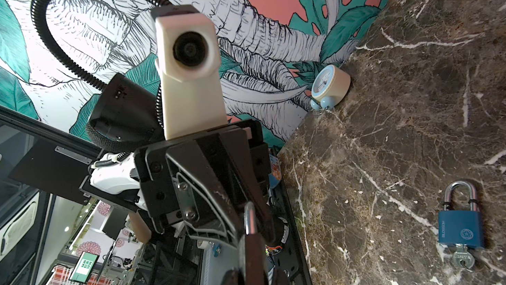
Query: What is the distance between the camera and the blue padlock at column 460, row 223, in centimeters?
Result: 25.1cm
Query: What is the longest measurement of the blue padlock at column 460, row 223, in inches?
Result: 2.8in
